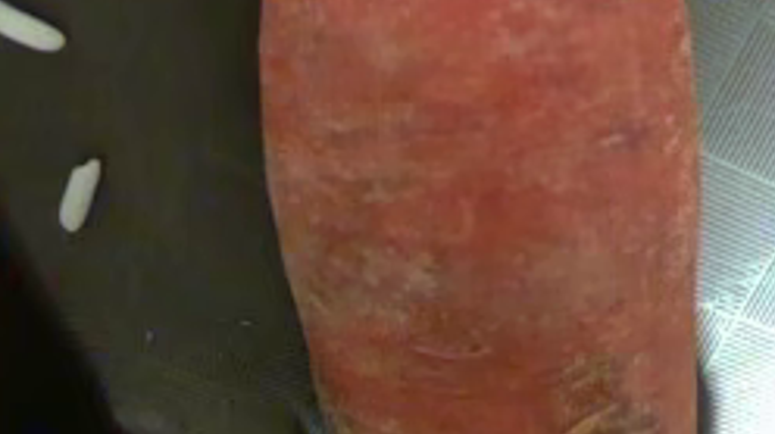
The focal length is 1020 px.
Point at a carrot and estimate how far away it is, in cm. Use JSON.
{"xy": [479, 29], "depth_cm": 5.9}
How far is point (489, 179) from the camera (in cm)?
6.1
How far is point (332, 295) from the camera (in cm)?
6.7
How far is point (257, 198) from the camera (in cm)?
8.5
